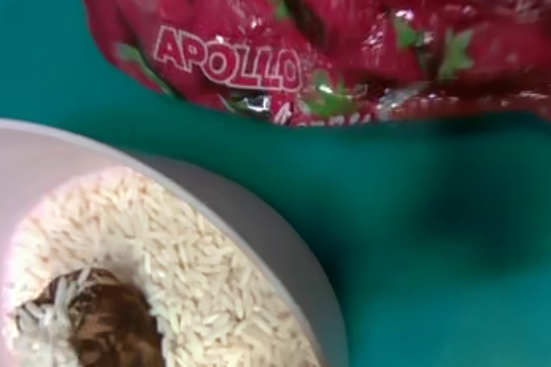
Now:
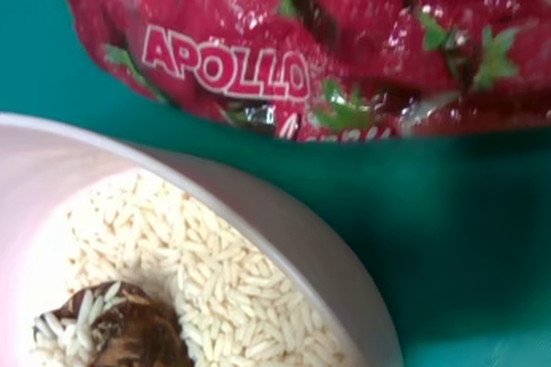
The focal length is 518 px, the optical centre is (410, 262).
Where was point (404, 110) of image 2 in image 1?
[381, 98]
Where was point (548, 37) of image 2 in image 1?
[497, 36]
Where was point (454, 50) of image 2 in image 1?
[423, 47]
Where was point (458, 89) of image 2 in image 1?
[426, 79]
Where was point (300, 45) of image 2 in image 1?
[293, 43]
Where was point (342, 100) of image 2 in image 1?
[329, 90]
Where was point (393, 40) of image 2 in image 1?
[372, 39]
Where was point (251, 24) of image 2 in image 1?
[252, 25]
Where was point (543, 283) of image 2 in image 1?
[504, 251]
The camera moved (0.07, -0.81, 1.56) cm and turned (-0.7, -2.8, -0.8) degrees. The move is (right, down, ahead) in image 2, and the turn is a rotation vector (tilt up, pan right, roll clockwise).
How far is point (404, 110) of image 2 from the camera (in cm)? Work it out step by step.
Same point in image 1: (381, 98)
Lens distortion: small
Corrected for the turn = (381, 98) rotated by (0.7, 2.8, 0.8) degrees = (409, 91)
Shift in y = 91 - 110 = -19 px
Pixels from centre = 91 - 262 = -171 px
Depth = (focal length × move down - pixels from centre × move ahead) / shift = (518 × (-0.81) - (-171) × 1.56) / (-19) = (-419.58 - (-266.76)) / (-19) = -152.82 / (-19) = 8.0 cm
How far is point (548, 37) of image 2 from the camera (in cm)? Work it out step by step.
Same point in image 1: (497, 36)
Lens distortion: small
Corrected for the turn = (497, 36) rotated by (0.7, 2.8, 0.8) degrees = (527, 28)
Shift in x = 527 - 548 = -21 px
Pixels from centre = 527 - 410 = 117 px
Depth = (focal length × move right - pixels from centre × move ahead) / shift = (518 × 0.07 - 117 × 1.56) / (-21) = (36.26 - 182.52) / (-21) = -146.26 / (-21) = 7.0 cm
